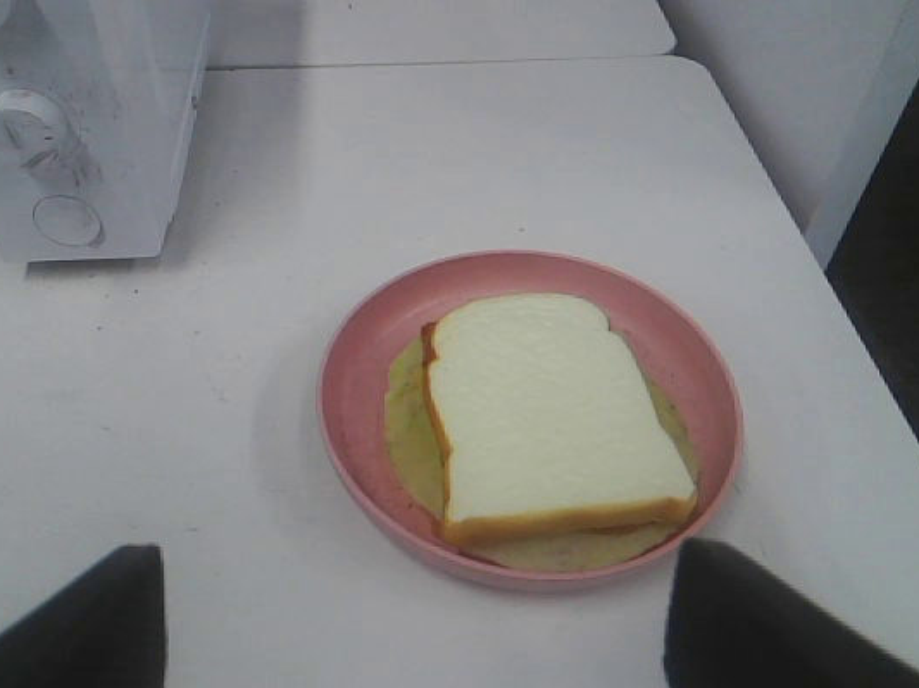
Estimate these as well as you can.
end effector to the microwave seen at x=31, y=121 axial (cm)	34.5
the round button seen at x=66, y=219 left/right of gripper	left
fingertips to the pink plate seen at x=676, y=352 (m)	0.366
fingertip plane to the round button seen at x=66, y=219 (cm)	39.1
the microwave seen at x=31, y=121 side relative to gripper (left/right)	left
